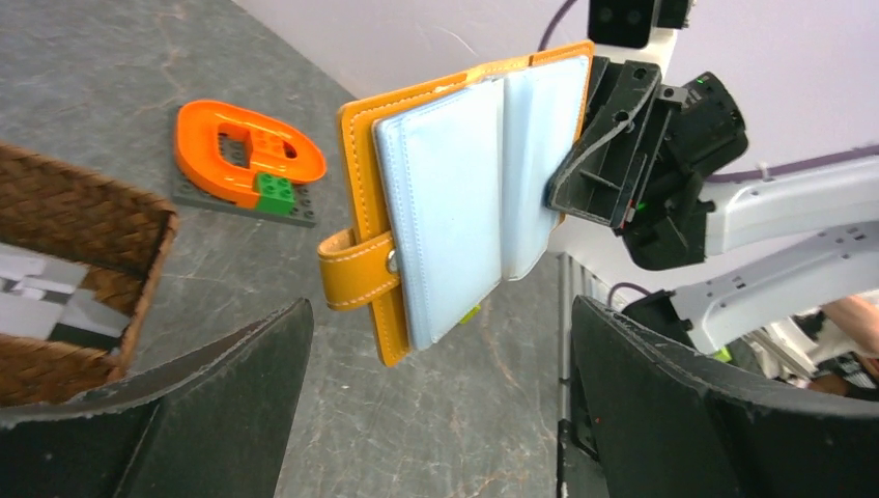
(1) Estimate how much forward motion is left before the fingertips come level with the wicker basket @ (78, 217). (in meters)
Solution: 0.106
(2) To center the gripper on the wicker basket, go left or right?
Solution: left
